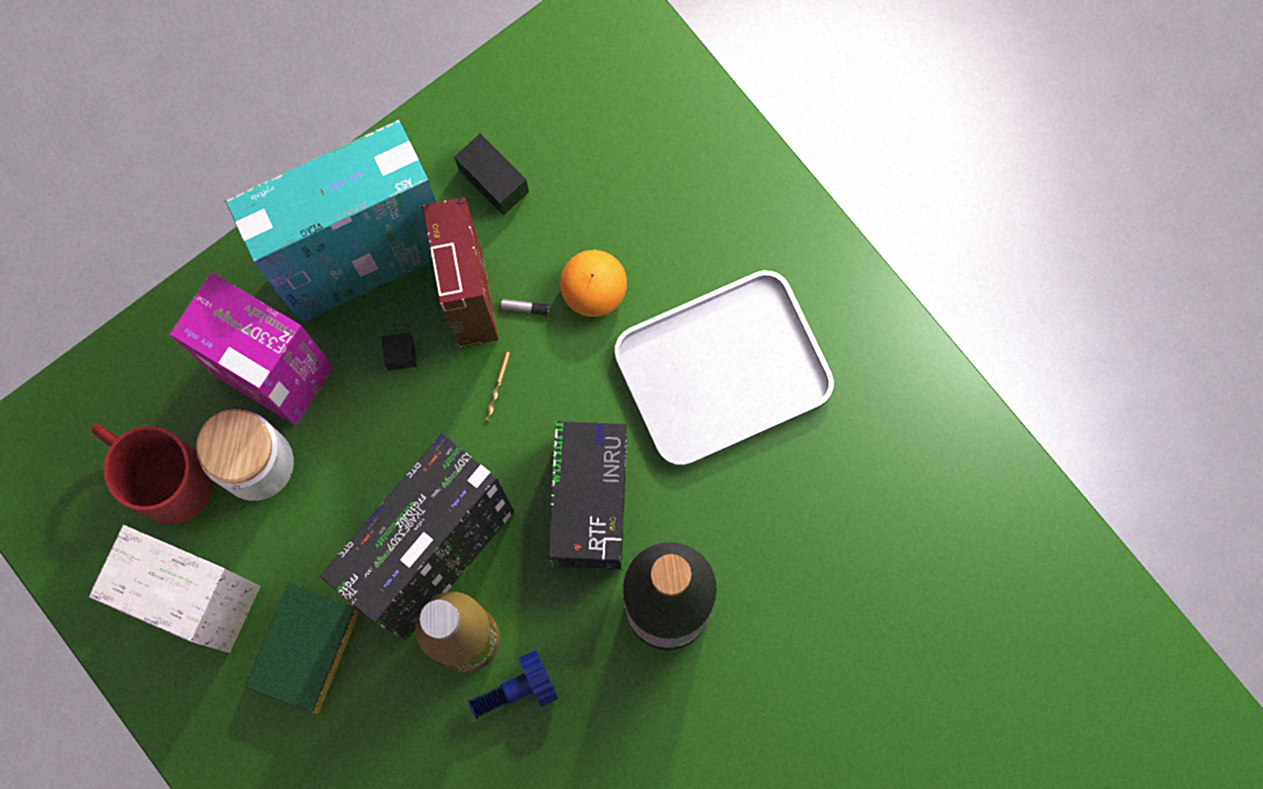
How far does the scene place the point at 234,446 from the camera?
1.666 metres

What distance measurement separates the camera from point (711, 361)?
1.780m

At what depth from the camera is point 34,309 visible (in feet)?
8.869

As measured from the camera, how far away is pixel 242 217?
158.6cm

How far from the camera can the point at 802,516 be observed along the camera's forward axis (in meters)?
1.754

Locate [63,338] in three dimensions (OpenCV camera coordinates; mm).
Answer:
(-796, -78, 2695)

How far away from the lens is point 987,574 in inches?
68.59

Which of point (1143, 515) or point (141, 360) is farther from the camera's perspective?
point (1143, 515)

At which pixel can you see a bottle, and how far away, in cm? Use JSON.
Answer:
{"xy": [457, 632], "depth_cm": 153.5}

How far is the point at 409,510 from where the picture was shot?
1554 millimetres

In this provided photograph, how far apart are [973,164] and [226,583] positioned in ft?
4.805

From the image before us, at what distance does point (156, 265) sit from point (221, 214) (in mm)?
116

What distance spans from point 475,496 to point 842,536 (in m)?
0.376

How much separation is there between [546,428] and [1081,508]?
0.495 m

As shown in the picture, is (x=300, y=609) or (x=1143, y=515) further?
(x=1143, y=515)

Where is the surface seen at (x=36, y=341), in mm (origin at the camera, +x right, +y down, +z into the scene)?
(-835, -74, 2694)

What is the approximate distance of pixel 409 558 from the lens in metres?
1.547

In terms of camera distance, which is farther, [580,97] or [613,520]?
[580,97]
